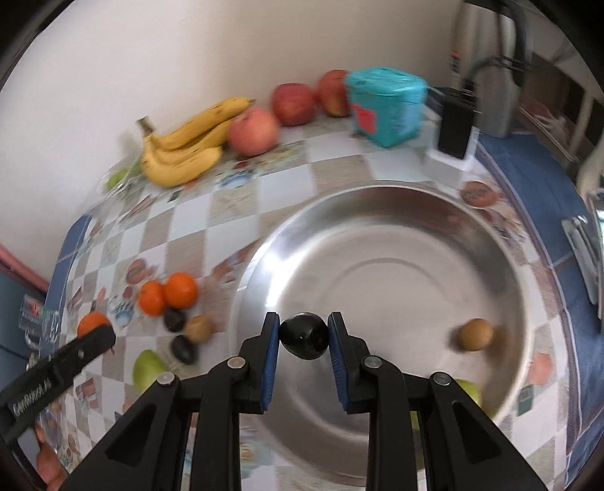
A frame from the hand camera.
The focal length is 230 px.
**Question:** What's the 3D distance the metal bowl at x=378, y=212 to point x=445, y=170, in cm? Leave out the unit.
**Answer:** 9.6

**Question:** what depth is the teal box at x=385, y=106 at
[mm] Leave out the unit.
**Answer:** 198

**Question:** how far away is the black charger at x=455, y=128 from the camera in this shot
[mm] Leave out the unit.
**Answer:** 156

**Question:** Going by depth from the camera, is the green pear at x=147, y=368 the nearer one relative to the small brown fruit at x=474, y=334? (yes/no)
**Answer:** No.

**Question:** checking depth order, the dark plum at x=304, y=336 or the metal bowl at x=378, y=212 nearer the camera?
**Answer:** dark plum

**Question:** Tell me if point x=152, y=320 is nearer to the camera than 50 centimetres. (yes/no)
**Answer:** Yes.

